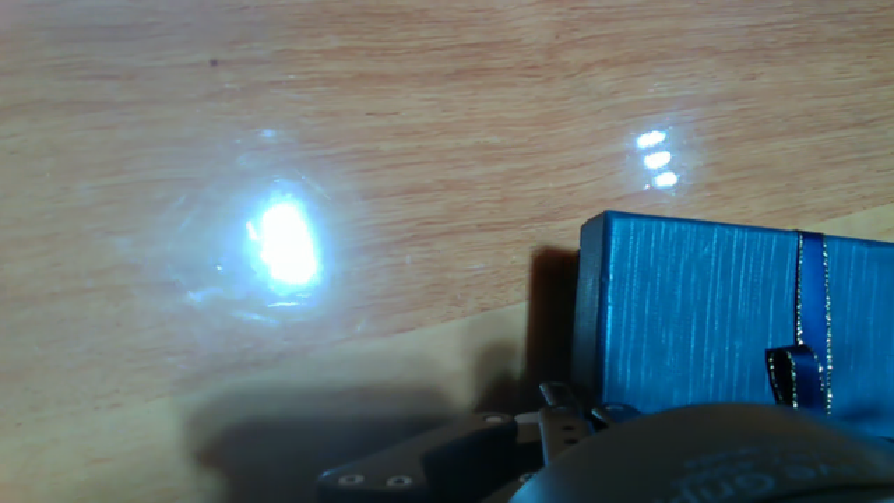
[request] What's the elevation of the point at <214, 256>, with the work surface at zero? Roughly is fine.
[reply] It's 0 cm up.
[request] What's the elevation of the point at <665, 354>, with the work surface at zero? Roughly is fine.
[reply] It's 10 cm up.
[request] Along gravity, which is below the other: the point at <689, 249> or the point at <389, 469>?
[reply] It's the point at <689, 249>.
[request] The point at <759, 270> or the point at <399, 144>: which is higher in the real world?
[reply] The point at <759, 270> is higher.
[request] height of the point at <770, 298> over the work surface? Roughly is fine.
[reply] It's 11 cm up.
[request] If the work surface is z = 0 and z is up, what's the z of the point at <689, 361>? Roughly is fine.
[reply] It's 10 cm up.
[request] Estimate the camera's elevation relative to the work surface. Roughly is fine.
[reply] The camera is at 26 cm.
